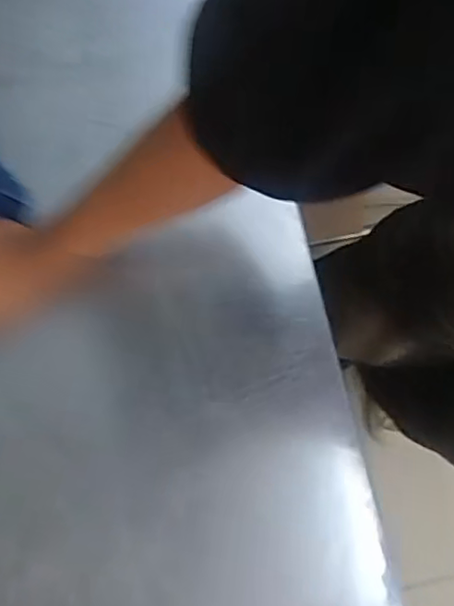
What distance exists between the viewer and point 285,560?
509mm

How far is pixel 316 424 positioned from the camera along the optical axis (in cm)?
52.2

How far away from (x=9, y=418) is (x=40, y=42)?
0.35m

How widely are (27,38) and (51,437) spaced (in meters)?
0.38

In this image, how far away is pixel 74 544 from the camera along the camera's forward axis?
19.03 inches

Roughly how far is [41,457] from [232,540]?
166 millimetres

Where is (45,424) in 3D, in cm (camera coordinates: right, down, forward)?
(-15.3, 9.5, 49.9)

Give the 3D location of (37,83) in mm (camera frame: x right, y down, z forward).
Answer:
(-187, -216, 521)

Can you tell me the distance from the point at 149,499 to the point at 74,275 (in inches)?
7.50

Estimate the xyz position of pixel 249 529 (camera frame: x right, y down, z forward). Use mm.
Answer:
(14, 171, 511)

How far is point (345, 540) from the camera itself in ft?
1.67

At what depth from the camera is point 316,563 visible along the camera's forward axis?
510mm

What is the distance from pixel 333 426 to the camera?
20.55 inches

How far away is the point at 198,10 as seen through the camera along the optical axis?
1.031 feet

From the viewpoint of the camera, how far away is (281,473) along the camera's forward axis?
0.52 m

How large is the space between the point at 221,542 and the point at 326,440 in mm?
115

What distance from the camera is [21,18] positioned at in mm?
527
